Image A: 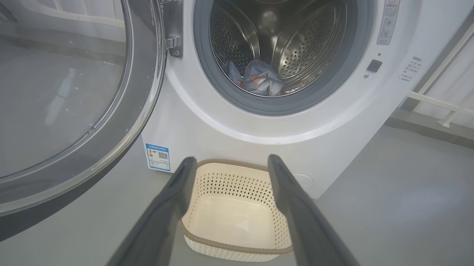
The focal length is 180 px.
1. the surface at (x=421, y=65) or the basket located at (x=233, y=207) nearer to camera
It looks like the surface at (x=421, y=65) is nearer.
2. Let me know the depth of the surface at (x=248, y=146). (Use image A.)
46.9cm or so.
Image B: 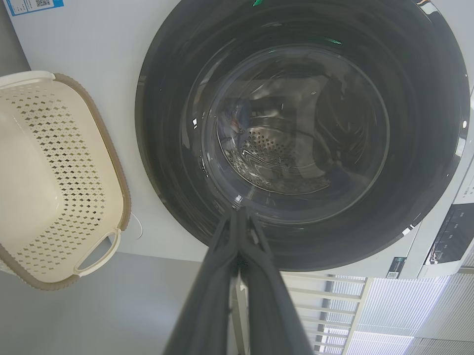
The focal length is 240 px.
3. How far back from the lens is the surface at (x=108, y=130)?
It's roughly 41.6cm from the lens.
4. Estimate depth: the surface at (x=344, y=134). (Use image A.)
The camera is 42.1cm from the surface at (x=344, y=134).
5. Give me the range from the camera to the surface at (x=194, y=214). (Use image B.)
It's roughly 41.2cm from the lens.
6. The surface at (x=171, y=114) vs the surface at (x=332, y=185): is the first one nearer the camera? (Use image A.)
yes
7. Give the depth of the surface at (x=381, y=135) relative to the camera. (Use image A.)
109.7cm or so.
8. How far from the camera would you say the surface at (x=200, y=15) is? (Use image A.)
Close to 30.9cm.
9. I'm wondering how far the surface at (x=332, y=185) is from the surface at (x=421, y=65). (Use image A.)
Straight line: 48.7cm.
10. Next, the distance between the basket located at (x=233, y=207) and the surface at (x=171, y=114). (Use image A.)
32.4cm or so.
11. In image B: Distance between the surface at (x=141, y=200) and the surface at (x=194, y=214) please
Best guess: 14.2cm.
